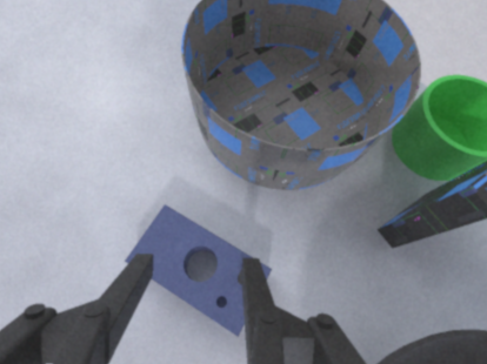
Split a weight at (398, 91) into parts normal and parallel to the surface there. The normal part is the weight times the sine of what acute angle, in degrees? Roughly 1°
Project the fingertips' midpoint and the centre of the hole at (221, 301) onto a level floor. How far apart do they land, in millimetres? Roughly 16 millimetres
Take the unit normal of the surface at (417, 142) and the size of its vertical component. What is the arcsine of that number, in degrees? Roughly 1°
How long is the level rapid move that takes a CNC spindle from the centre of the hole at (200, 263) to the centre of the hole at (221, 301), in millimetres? Roughly 23 millimetres
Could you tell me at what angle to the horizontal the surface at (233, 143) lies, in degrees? Roughly 89°
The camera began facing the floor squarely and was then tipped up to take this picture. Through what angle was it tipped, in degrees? Roughly 20°
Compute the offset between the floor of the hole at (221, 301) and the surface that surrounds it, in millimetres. Roughly 5 millimetres
